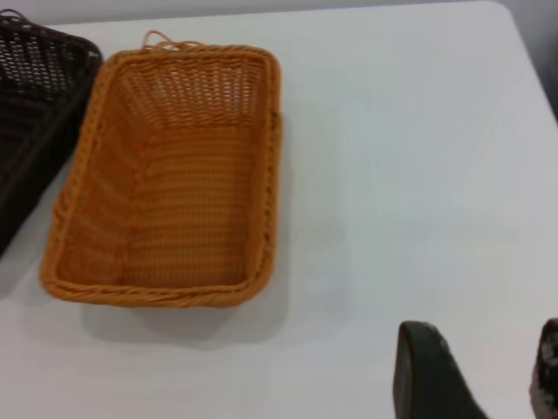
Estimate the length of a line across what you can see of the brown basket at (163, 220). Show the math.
Real span ≈ 20.5 cm
Edge pixels: (75, 160), (276, 191)
Span in the image = √((276 - 75)² + (191 - 160)²) = 203 px
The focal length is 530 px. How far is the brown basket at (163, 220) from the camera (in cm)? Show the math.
Distance = focal length × real span / span in the image = 530 × 20.5 / 203 = 53.5 cm
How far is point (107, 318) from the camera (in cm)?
51.1
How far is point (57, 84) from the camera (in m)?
0.674
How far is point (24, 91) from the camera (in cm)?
68.7
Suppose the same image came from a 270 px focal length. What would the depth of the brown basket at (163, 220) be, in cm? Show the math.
Distance = focal length × real span / span in the image = 270 × 20.5 / 203 = 27.3 cm
